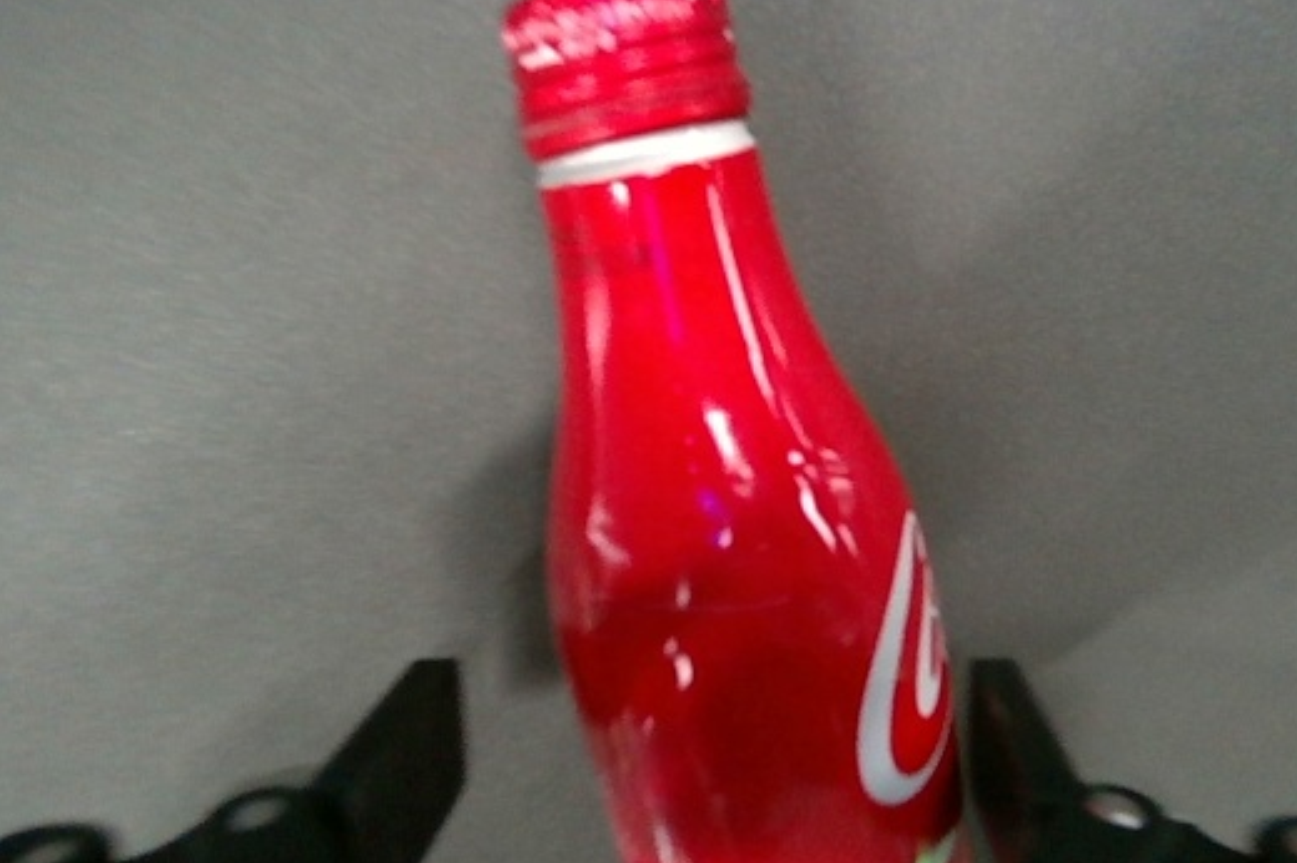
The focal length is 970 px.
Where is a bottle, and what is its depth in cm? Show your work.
Location: (727, 507)
Endpoints: (550, 503), (880, 437)
Apparent size = sqrt((880 - 550)^2 + (503 - 437)^2) = 337 px
Actual size: about 4.5 cm
Depth = focal length * actual size / apparent size = 970 * 4.5 / 337 = 13.0 cm
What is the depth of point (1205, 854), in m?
0.10
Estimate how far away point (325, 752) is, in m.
0.15
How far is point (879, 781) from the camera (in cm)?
12.4
